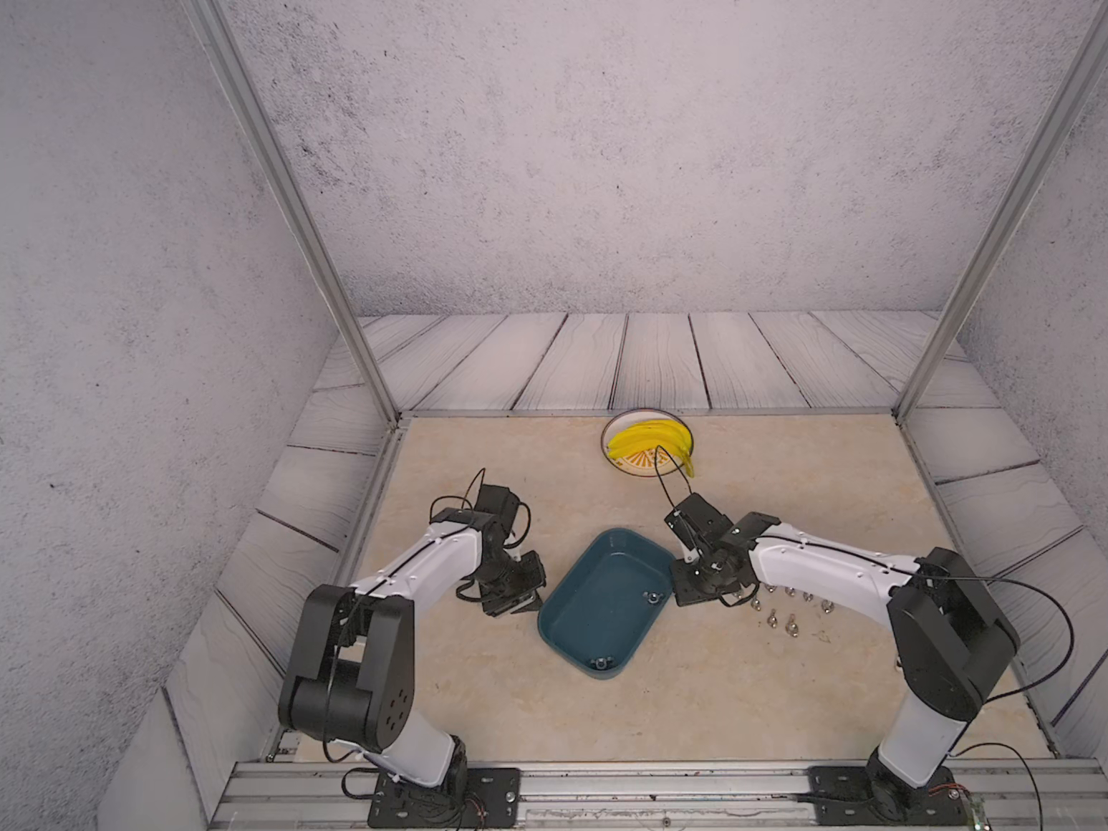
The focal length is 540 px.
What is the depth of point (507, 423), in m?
1.24
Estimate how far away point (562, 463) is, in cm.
114.1
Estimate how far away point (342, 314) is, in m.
1.04
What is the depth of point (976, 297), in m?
1.02
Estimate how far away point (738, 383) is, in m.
1.22
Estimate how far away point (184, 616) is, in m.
0.68
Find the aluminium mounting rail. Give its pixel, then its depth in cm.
(560, 799), 76.1 cm
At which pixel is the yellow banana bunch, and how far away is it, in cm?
(671, 435), 111.9 cm
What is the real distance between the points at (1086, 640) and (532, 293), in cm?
106.4
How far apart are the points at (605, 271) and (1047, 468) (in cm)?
81.1
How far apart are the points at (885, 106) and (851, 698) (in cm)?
90.0
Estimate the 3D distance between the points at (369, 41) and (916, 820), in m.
1.29
